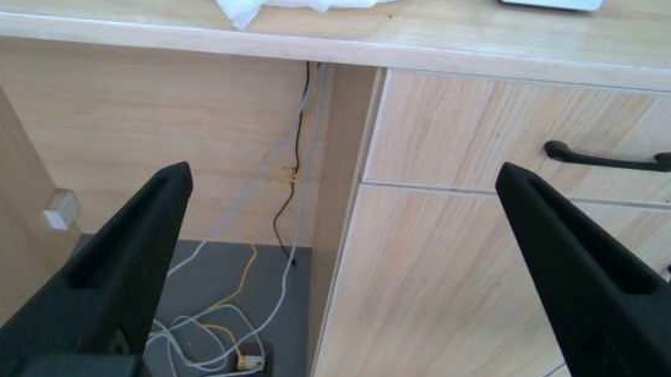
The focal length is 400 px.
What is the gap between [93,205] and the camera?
1.189m

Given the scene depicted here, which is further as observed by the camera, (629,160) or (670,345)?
(629,160)

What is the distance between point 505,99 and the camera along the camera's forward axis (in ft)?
1.178

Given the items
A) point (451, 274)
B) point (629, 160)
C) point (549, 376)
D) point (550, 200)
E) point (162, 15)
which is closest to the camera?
point (550, 200)

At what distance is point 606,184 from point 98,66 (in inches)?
37.24

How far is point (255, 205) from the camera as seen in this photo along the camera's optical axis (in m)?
1.182

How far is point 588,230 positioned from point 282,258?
121.9cm

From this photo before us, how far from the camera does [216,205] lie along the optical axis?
1.184m

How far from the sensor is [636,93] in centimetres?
35.8

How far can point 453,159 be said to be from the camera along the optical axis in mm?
409

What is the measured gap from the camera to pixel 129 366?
0.214ft

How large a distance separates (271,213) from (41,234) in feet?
2.037

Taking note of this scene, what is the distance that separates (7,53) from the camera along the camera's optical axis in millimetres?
853

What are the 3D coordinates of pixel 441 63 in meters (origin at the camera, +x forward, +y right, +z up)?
(0.332, 0.084, 0.100)

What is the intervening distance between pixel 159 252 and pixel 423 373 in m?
0.818

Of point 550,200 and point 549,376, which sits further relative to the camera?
point 549,376

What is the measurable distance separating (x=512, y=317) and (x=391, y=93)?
1.518 feet

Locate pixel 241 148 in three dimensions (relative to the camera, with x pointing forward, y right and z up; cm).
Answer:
(103.4, -23.6, 9.9)

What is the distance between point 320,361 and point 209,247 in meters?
0.647

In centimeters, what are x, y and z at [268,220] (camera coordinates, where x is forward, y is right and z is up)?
(123.2, -20.0, -9.9)

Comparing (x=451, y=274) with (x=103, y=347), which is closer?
(x=103, y=347)

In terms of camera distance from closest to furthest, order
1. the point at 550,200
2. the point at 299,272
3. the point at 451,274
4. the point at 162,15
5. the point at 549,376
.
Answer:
the point at 550,200
the point at 162,15
the point at 451,274
the point at 549,376
the point at 299,272

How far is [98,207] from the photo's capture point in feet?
3.929
